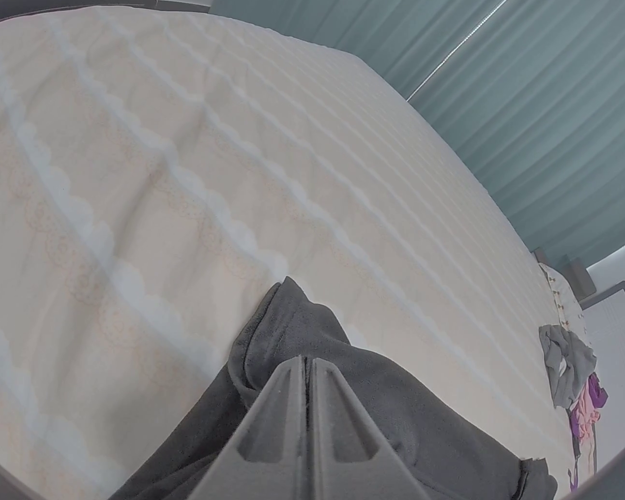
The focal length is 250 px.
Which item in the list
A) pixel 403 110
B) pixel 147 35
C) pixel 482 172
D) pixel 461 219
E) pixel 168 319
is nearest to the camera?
pixel 168 319

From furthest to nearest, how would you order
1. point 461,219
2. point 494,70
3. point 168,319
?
point 494,70
point 461,219
point 168,319

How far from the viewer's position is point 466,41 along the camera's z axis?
0.95m

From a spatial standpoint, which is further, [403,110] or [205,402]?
[403,110]

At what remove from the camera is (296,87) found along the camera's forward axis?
0.37 meters

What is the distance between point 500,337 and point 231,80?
0.56m

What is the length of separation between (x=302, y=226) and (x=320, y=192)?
5.6 cm

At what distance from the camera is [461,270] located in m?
0.37

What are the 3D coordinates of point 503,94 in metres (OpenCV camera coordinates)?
(1.046, -0.834, 1.013)

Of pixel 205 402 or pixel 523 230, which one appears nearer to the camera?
pixel 205 402

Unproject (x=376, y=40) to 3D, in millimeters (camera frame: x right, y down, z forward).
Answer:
(377, -1208, 1151)

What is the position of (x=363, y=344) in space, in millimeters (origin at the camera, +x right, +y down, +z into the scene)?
(40, 74, 190)

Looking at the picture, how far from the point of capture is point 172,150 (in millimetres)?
169

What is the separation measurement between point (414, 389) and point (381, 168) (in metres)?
0.32

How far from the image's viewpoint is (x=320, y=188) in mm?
255

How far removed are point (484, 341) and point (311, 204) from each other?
312 millimetres

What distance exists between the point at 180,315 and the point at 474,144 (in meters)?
1.64

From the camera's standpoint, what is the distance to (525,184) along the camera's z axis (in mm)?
1214

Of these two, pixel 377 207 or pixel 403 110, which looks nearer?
pixel 377 207

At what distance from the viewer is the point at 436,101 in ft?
3.95

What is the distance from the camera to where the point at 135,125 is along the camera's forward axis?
161mm

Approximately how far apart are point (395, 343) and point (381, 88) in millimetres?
961

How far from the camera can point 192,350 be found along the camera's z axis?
0.397ft
